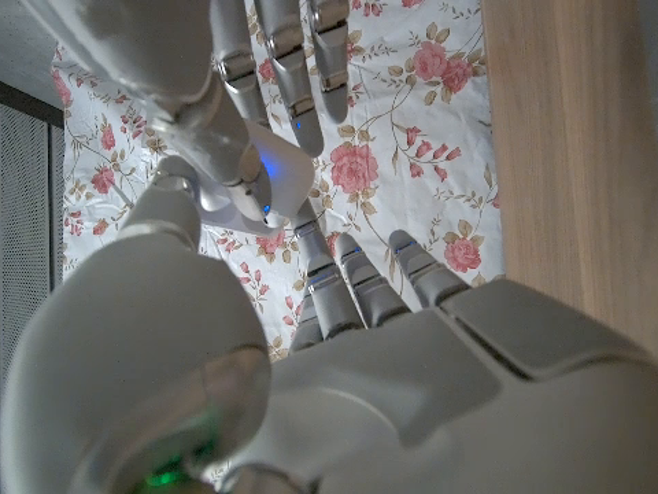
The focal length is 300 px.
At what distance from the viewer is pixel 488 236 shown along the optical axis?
467mm

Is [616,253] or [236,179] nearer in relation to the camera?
[236,179]

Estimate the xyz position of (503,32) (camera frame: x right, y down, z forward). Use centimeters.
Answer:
(21.4, -24.4, 40.5)

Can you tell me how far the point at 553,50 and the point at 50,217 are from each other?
1.645 metres

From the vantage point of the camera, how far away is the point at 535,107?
34.2 cm

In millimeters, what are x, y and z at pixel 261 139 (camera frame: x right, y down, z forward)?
(-31, -44, 135)

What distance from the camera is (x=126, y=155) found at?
609 millimetres

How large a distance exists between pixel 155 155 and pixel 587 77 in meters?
0.637

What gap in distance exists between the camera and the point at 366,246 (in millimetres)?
508

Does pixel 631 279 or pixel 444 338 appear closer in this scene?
pixel 444 338

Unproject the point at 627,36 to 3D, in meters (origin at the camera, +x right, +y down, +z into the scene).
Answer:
(0.195, -0.127, 0.223)

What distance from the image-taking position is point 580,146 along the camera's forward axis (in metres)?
0.277

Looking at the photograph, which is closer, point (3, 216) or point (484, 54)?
point (484, 54)

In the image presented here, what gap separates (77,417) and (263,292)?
0.509 metres

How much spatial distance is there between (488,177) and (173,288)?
19.98 inches

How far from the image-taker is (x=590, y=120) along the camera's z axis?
262mm

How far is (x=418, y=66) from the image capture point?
1.703 feet

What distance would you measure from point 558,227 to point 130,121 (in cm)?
72.4

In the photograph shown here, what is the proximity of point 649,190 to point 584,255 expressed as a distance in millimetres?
78

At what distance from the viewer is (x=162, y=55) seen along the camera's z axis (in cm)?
6.3

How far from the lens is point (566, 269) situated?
0.306m

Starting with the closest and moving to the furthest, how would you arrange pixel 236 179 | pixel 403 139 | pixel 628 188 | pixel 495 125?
pixel 236 179 → pixel 628 188 → pixel 495 125 → pixel 403 139

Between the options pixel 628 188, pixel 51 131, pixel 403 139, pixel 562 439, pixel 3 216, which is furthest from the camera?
pixel 51 131
